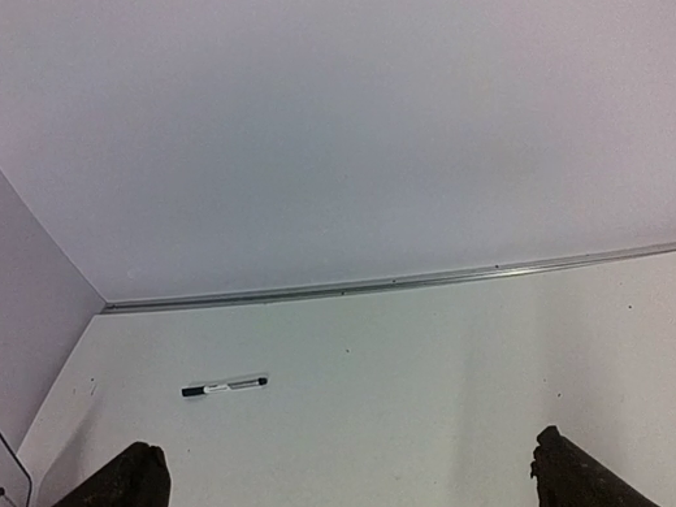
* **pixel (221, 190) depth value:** 62.5 centimeters
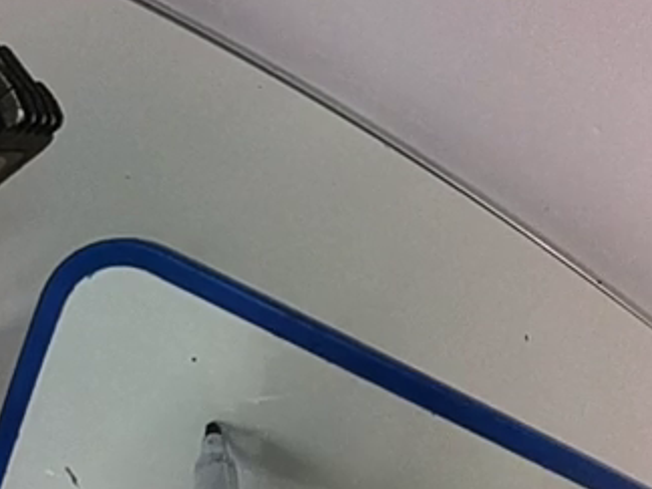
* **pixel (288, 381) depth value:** 13.1 centimeters
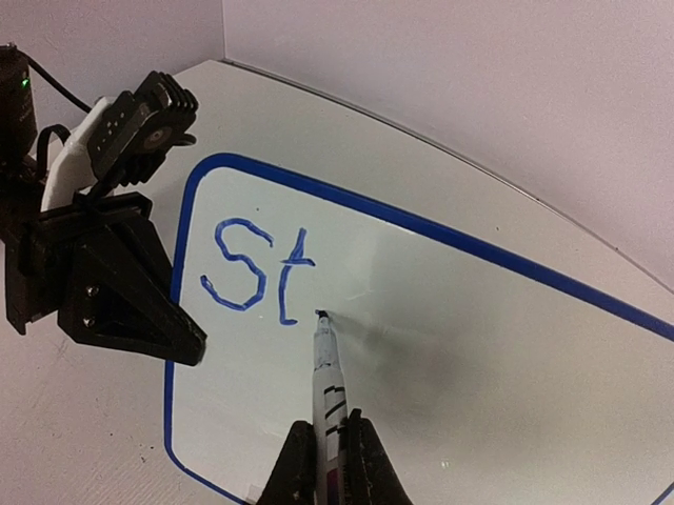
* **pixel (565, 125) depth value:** 39.7 centimeters
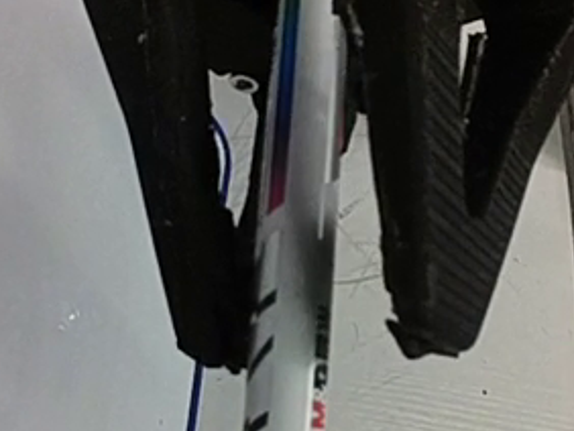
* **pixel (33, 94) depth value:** 25.8 centimeters
